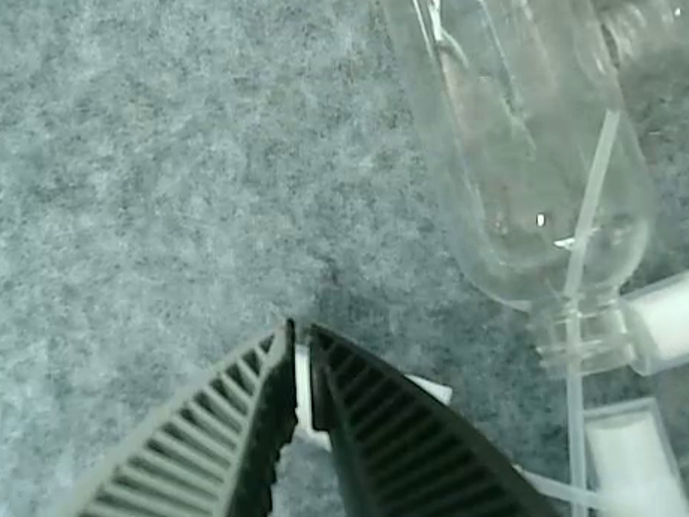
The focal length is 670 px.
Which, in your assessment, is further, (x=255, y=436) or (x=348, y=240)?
(x=348, y=240)

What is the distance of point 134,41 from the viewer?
0.177m

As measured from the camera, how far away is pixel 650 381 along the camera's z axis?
5.48 inches

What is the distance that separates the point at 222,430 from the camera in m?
0.104

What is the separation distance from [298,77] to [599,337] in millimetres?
95

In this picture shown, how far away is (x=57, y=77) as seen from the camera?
178 millimetres

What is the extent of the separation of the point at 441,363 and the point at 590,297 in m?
0.036

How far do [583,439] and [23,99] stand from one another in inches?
6.21

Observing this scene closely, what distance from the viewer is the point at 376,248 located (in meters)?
0.159

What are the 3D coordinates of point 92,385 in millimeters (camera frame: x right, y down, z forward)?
(-58, 29, 156)

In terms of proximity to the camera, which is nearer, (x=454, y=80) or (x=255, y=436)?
(x=255, y=436)

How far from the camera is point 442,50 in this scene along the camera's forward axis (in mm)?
141

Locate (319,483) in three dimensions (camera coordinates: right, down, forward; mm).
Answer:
(-5, 49, 148)

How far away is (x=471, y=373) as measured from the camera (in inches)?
5.88

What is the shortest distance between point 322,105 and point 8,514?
0.117m

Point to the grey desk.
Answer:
[71,129]

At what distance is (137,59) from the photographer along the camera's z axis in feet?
0.578

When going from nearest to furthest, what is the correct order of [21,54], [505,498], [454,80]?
[505,498], [454,80], [21,54]
